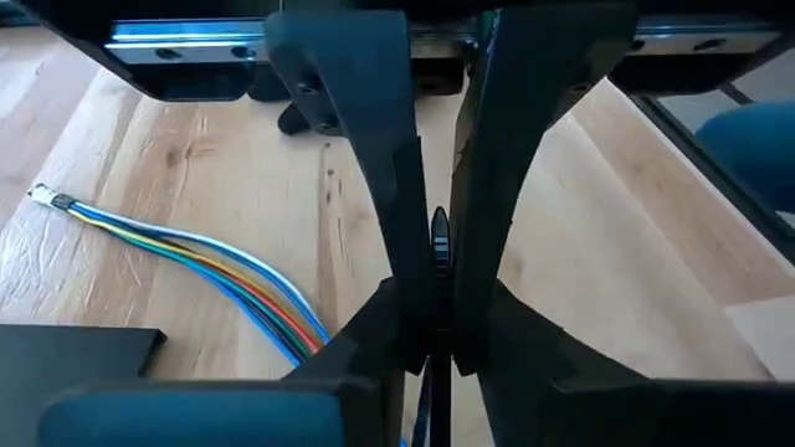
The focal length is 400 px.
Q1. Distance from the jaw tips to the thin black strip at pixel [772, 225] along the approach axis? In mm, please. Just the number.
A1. 111

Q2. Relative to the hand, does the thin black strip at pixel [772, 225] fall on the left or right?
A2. right

